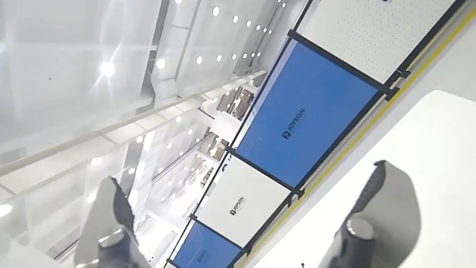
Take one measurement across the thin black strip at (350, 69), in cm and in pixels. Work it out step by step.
Real size ~ 103.6 cm
Opposite edges: (288, 32), (387, 91)
Size in the image = sqrt((387 - 288)**2 + (91 - 32)**2) = 115 px
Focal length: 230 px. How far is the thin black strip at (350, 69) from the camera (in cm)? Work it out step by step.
Distance = focal length * real size / size in the image = 230 * 103.6 / 115 = 207.2 cm
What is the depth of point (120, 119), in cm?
801.9
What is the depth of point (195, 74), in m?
9.703
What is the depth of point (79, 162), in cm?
638.8
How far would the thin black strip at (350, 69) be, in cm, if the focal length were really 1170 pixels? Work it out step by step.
Distance = focal length * real size / size in the image = 1170 * 103.6 / 115 = 1054.0 cm
